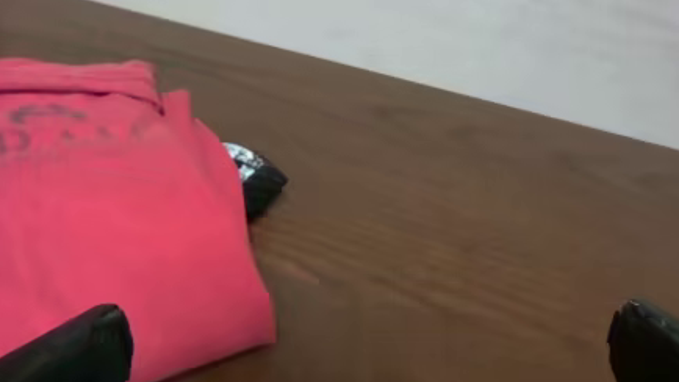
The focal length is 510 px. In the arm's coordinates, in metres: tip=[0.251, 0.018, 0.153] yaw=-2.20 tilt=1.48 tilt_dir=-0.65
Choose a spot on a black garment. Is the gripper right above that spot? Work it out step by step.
Black garment: at (255, 182)
Going straight down, the gripper lands: below the image
Offset right in the image: about -0.048 m
Offset up in the image: about 0.219 m
Image right, in the arm's axes = (cos(yaw), sin(yaw)) = (cos(-2.20), sin(-2.20)) = (-0.589, -0.808)
Image up, in the arm's axes = (-sin(yaw), cos(yaw)) = (0.808, -0.589)
Move = offset right * image right + offset up * image up = -0.048 * (-0.589, -0.808) + 0.219 * (0.808, -0.589) = (0.205, -0.090) m
Goal = tip + move = (0.251, 0.018) + (0.205, -0.090) = (0.456, -0.072) m
Distance to move = sqrt(0.205^2 + (-0.090)^2) = 0.224 m
Lined up (within 0.02 m)? 0.224 >= 0.02, so no
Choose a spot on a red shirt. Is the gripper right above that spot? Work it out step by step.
Red shirt: at (24, 227)
Going straight down, the gripper lands: below the image
Offset right in the image: about -0.140 m
Offset up in the image: about 0.117 m
Image right, in the arm's axes = (cos(yaw), sin(yaw)) = (cos(-2.20), sin(-2.20)) = (-0.589, -0.808)
Image up, in the arm's axes = (-sin(yaw), cos(yaw)) = (0.808, -0.589)
Move = offset right * image right + offset up * image up = -0.140 * (-0.589, -0.808) + 0.117 * (0.808, -0.589) = (0.177, 0.044) m
Goal = tip + move = (0.251, 0.018) + (0.177, 0.044) = (0.428, 0.062) m
Distance to move = sqrt(0.177^2 + 0.044^2) = 0.182 m
Lined up (within 0.02 m)? 0.182 >= 0.02, so no
